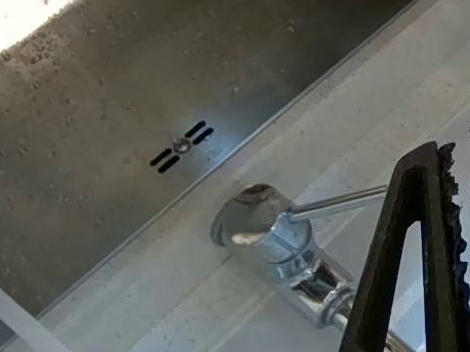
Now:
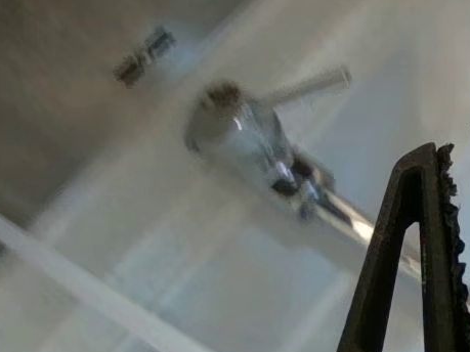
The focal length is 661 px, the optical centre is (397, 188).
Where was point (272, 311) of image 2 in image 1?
out of view
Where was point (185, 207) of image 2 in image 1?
[201, 298]
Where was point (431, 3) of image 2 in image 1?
[463, 113]
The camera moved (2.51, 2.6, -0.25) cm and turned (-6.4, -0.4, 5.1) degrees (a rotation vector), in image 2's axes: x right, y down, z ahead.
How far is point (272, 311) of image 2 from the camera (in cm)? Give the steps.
Match in image 1: out of view, so can't triangulate
Depth by eye ≈ 50.5 cm
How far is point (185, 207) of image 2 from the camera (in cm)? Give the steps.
Match in image 1: (201, 298)
Lens distortion: small
Without the rotation = (201, 298) rotated by (6.4, 0.4, -5.1) degrees = (216, 240)
Shift in y = 240 - 207 = 33 px
Pixels from centre = 240 - 188 = 52 px
Depth = (focal length · move down - pixels from centre · move ahead) / shift = (661 · 2.6 - 52 · (-0.25)) / 33 = (1718.6 - (-13)) / 33 = 1731.6 / 33 = 52.5 cm
